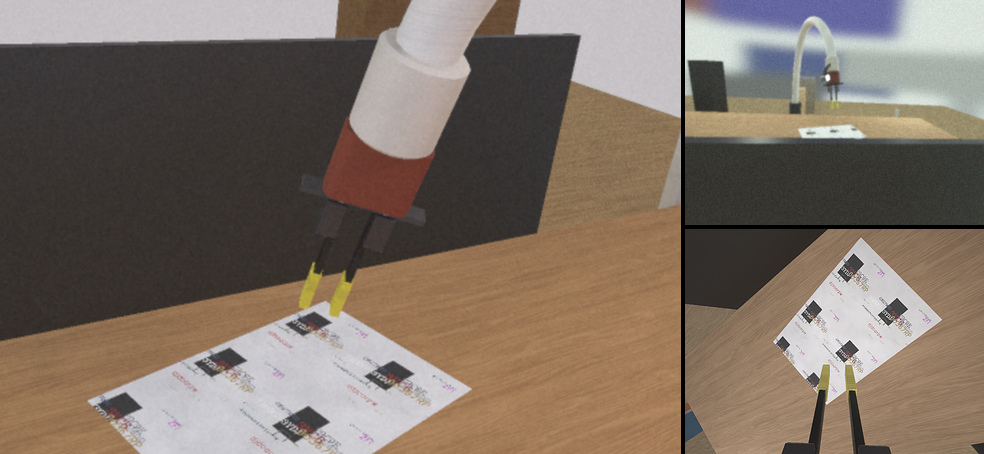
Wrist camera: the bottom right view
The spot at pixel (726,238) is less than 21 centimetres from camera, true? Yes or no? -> no
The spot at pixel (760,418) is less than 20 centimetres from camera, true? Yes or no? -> no
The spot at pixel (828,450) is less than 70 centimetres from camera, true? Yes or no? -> yes
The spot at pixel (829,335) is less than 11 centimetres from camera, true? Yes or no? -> no
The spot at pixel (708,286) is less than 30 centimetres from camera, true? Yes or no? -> no
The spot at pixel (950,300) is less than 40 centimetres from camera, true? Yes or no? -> yes
